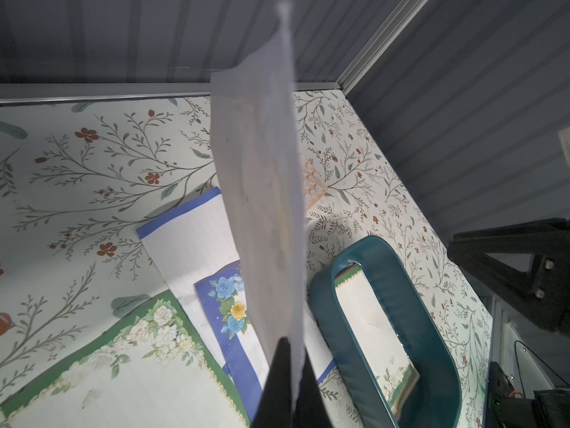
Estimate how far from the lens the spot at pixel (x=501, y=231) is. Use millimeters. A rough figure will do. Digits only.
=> 197
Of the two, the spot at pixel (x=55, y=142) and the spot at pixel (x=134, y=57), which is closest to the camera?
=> spot at pixel (x=55, y=142)
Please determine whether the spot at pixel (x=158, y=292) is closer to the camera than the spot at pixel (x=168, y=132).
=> Yes.
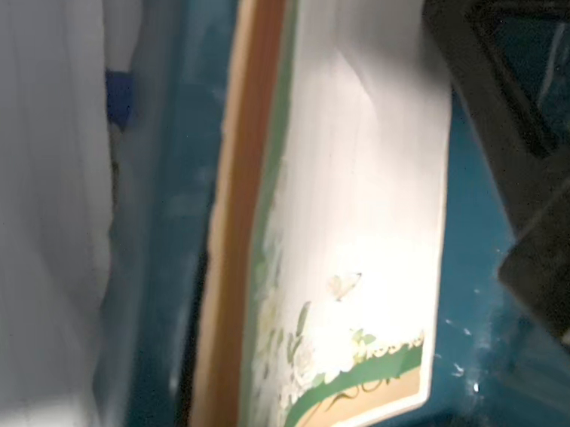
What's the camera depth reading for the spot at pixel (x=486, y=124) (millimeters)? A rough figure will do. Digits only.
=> 115
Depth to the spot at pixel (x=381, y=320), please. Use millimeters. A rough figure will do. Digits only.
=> 158
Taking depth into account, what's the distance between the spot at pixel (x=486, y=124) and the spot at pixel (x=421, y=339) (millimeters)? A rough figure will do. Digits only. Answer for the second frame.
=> 81
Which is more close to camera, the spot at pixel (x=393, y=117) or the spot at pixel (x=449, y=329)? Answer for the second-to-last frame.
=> spot at pixel (x=449, y=329)
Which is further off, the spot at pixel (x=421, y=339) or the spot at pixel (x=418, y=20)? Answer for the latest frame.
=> spot at pixel (x=421, y=339)
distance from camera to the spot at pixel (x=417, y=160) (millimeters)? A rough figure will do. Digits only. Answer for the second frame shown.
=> 150
